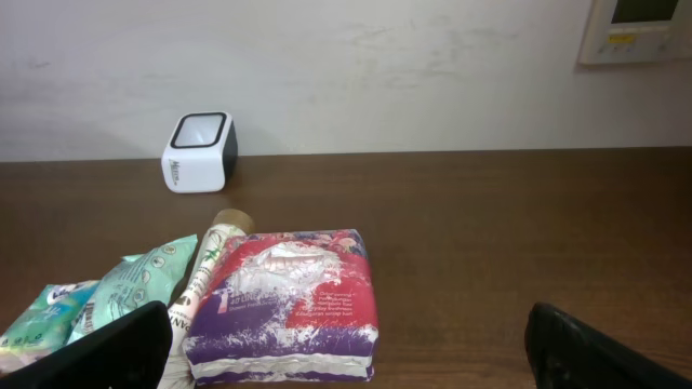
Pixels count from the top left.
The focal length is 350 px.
### Do I correct left or right to get aligned with the green wipes pouch near (141, 281)?
left

### Find the depth of the green wipes pouch near (141, 281). [centimeters]
29.4

